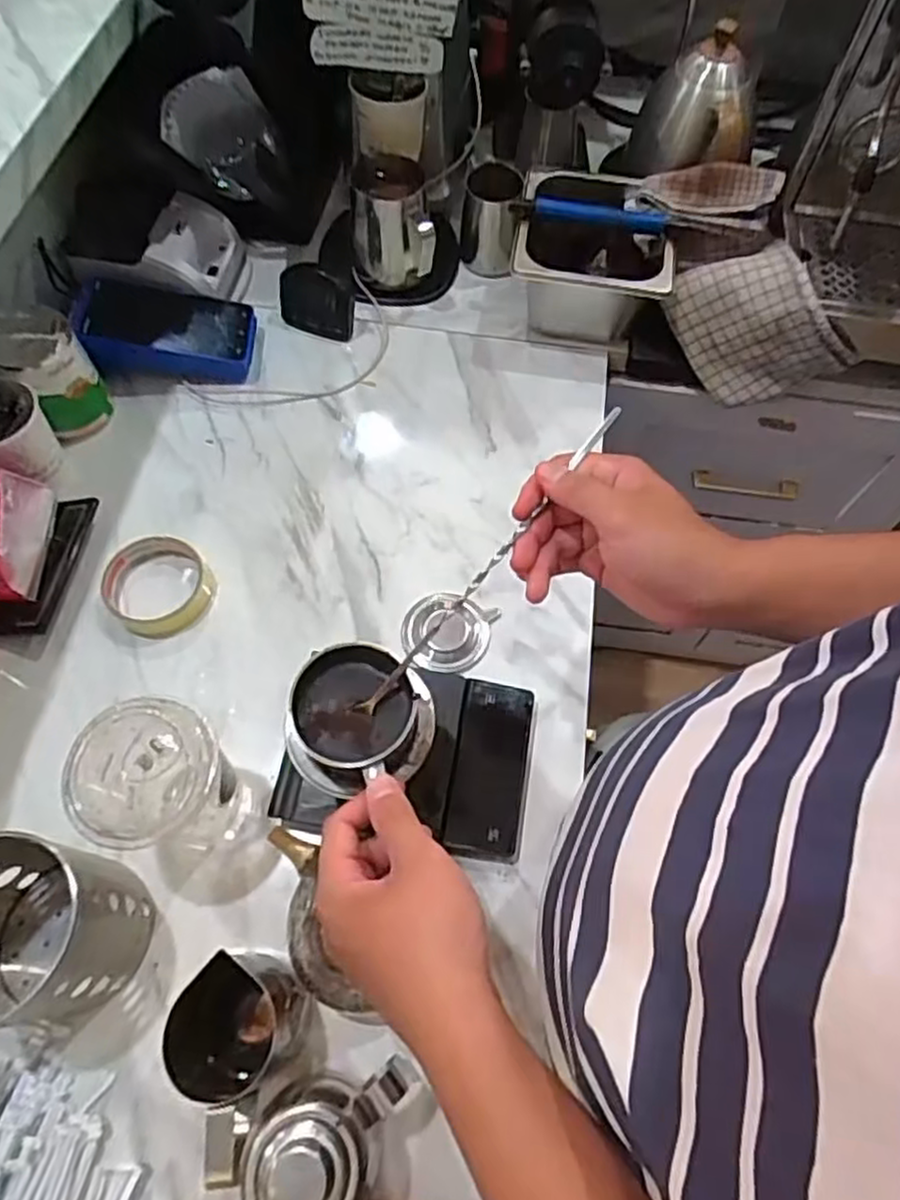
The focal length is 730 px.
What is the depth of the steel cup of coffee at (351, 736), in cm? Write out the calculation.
Opposite edges: (351, 642), (350, 798)
Real size ≈ 9.5 cm
Size in pixels = √((351 − 350)² + (798 − 642)²) = 156 px
Depth = focal length × real size / size in pixels = 730 × 9.5 / 156 = 44.5 cm
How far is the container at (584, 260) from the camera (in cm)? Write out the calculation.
Opposite edges: (593, 175), (593, 344)
Real size ≈ 18.1 cm
Size in pixels = 344 − 175 = 169 px
Depth = focal length × real size / size in pixels = 730 × 18.1 / 169 = 78.2 cm
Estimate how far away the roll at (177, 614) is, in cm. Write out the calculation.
Opposite edges: (99, 590), (216, 589)
Real size ≈ 10.0 cm
Size in pixels = √((216 − 99)² + (590 − 589)²) = 117 px
Depth = focal length × real size / size in pixels = 730 × 10.0 / 117 = 62.4 cm
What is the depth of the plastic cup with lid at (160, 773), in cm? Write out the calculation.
Opposite edges: (61, 796), (255, 796)
Real size ≈ 13.3 cm
Size in pixels = 255 − 61 = 194 px
Depth = focal length × real size / size in pixels = 730 × 13.3 / 194 = 50.0 cm
